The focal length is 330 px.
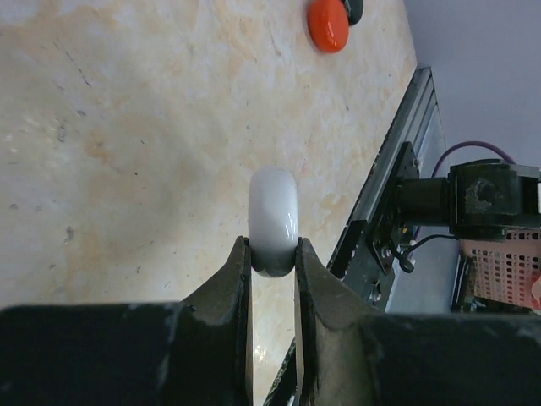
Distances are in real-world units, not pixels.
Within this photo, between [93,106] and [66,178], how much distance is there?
3.5 centimetres

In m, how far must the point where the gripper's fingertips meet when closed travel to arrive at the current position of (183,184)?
0.072

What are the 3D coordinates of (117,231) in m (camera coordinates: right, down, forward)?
(-0.076, 0.013, 0.158)

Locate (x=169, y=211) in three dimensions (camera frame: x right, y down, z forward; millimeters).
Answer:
(-58, 5, 181)

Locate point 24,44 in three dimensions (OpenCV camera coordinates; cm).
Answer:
(-9.9, -6.3, 13.0)

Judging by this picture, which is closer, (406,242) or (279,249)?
(279,249)

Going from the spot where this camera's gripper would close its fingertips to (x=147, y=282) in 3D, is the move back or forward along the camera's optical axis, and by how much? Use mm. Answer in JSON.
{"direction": "forward", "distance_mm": 22}

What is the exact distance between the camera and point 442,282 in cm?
67.5

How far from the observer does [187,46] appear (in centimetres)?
19.0

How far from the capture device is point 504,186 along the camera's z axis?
0.335m

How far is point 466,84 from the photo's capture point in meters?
0.592

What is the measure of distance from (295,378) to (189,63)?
9.87 inches

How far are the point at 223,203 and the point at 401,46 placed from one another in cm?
42.3

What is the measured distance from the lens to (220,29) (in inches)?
8.25

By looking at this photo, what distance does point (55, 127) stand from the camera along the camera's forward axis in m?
0.138

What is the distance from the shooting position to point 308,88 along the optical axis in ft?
0.954

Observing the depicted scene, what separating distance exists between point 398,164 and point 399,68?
0.488 feet

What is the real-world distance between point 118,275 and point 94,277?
11mm

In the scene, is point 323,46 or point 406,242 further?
point 406,242

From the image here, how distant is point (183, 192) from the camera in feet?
0.618

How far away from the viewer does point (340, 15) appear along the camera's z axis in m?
0.293

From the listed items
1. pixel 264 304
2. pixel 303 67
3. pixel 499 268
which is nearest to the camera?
pixel 264 304

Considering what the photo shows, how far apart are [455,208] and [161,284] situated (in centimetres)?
32.6

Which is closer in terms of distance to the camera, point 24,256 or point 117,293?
point 24,256

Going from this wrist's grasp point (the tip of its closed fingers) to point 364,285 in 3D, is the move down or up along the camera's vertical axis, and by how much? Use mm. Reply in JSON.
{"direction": "down", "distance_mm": 74}

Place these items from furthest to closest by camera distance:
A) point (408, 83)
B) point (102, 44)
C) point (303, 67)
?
point (408, 83) > point (303, 67) > point (102, 44)

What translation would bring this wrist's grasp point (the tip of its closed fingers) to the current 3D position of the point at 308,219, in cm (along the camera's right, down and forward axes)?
(2.8, -0.5, 14.0)
